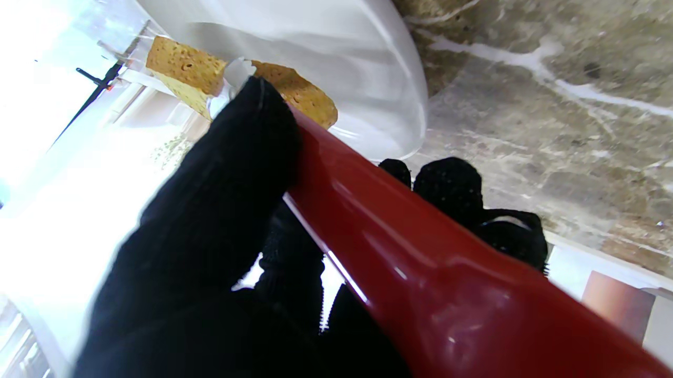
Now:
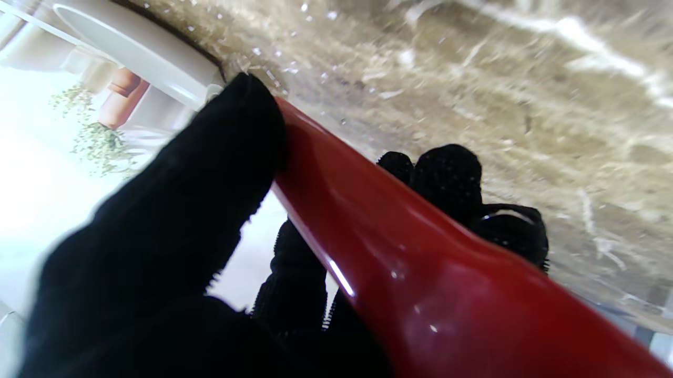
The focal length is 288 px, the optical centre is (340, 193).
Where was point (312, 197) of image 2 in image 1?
moved
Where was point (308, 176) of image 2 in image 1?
moved
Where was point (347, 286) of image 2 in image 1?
moved
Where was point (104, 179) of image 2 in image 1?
hidden
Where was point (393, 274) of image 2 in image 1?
moved
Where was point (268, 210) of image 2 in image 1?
hidden
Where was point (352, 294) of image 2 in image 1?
moved
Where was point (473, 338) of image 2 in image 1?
on the gripper
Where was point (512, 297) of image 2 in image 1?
on the gripper
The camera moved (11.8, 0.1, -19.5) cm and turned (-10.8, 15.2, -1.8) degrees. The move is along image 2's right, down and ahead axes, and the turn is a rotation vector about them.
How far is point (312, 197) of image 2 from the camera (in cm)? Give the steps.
In image 1: it moved, so can't triangulate
Estimated depth ~ 8.8 cm
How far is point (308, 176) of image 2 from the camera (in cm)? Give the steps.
In image 1: it moved, so can't triangulate
Estimated depth ~ 8.9 cm
